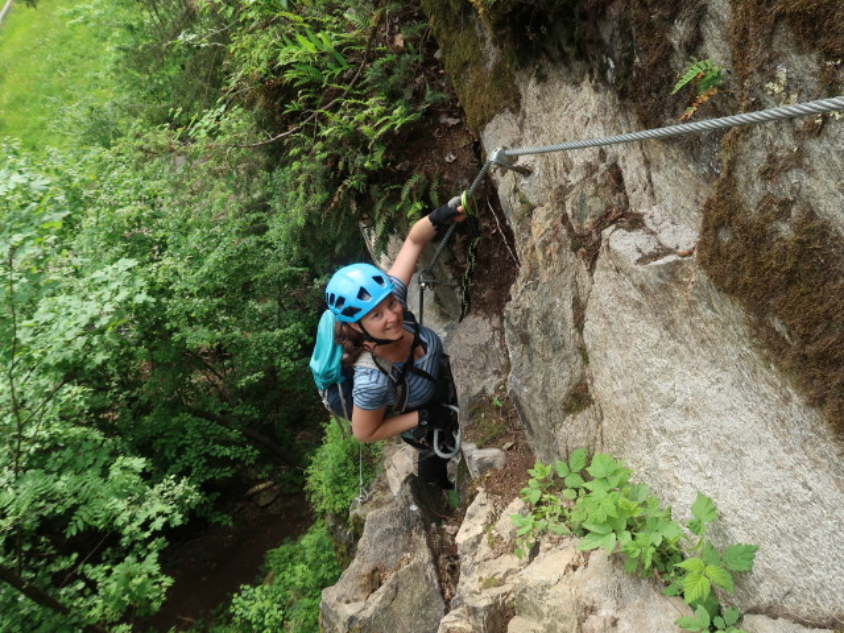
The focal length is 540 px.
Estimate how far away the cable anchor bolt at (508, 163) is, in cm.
452.7
